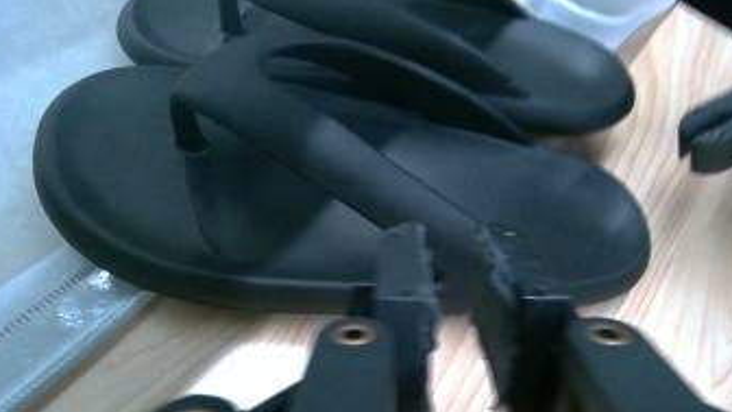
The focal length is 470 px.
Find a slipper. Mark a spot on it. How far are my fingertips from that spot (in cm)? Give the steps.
Where the fingertips would meet: at (445, 263), depth ≈ 11.2 cm
Slipper: at (227, 197), depth ≈ 19.1 cm
Forward = object depth − fingertip depth = 19.1 − 11.2 = 7.9 cm
Right of the fingertips ≈ -8.1 cm
Down from the fingertips ≈ -2.5 cm
Total distance = √(forward² + right² + down²) = √(7.9² + (-8.1)² + (-2.5)²) = 11.6 cm
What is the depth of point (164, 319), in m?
0.20
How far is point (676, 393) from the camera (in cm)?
6.1
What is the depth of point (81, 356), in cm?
17.9
